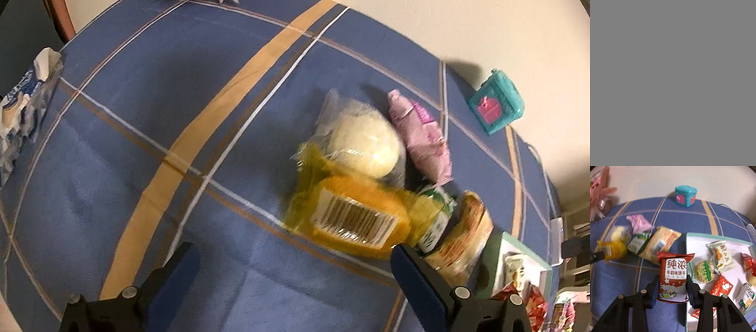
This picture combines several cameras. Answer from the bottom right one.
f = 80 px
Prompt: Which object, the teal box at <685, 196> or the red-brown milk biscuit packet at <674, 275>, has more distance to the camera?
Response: teal box

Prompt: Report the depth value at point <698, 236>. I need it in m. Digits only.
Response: 0.200

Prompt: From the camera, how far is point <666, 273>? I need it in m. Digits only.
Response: 0.109

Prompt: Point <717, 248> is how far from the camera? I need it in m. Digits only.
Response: 0.182

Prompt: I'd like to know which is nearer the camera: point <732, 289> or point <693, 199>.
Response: point <732, 289>

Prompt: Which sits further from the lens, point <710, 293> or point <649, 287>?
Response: point <710, 293>

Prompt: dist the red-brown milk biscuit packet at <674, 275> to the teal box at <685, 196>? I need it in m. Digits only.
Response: 0.299

